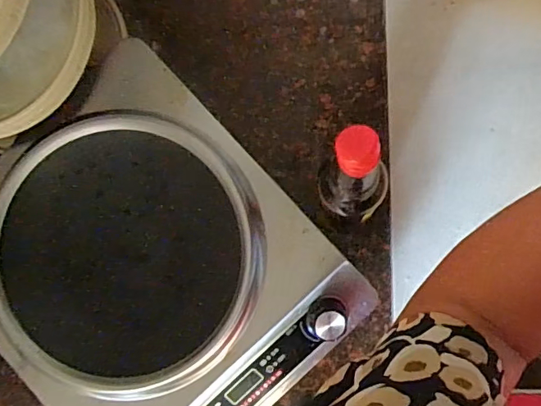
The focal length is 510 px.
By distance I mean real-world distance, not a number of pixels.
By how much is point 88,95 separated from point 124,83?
0.042 metres

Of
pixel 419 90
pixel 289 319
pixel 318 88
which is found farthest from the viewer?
pixel 318 88

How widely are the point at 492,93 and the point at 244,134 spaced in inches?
11.20

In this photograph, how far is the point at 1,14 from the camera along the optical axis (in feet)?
1.463

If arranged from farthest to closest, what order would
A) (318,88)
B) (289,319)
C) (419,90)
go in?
(318,88) > (419,90) > (289,319)

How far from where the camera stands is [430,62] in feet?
1.860

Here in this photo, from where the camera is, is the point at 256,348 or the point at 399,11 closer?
the point at 256,348

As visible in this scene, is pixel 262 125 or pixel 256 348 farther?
pixel 262 125

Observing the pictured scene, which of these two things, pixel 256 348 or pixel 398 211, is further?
pixel 398 211

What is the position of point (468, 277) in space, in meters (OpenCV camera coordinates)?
(0.115, 0.043, 0.285)

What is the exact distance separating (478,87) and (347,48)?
162 mm

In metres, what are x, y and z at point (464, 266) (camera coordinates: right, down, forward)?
(0.114, 0.038, 0.290)

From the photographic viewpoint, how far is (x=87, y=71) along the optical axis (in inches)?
22.13

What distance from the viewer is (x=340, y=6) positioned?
2.093ft

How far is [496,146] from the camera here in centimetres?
58.3

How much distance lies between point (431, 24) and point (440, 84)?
0.240 ft

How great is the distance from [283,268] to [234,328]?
0.254ft

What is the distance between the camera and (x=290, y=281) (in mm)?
504

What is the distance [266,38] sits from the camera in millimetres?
636

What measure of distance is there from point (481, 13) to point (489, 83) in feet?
0.254

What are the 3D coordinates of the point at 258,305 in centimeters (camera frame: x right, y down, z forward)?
(-1.1, 10.3, 50.0)

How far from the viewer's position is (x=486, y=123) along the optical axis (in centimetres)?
57.8

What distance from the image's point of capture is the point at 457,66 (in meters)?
0.567
